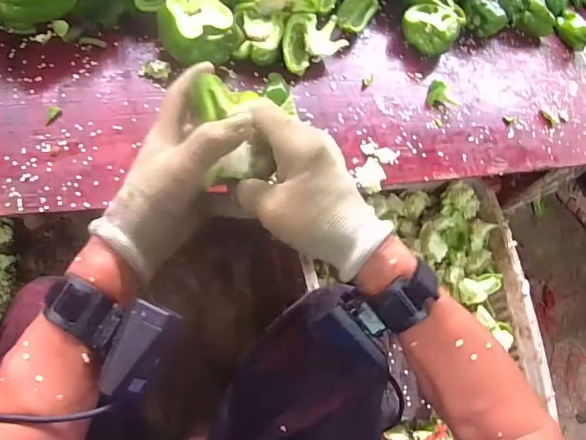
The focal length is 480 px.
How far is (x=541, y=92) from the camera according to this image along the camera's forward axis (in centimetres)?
74.5

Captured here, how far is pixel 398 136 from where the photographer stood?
0.592 metres

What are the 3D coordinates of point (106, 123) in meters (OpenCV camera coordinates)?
(-0.202, -0.105, 0.483)

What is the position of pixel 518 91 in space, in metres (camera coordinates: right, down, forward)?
(0.390, -0.205, 0.725)

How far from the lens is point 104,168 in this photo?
0.460m

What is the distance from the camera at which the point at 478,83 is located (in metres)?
0.697

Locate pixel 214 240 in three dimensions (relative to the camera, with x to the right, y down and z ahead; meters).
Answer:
(-0.141, 0.038, 0.858)

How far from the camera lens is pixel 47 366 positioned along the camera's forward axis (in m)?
0.274

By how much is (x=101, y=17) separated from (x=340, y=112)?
12.76 inches

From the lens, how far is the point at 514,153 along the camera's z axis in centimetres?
65.3

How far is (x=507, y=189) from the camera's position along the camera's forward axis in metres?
0.993

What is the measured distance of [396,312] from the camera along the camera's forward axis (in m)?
0.329

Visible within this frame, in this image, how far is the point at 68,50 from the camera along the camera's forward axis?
499mm
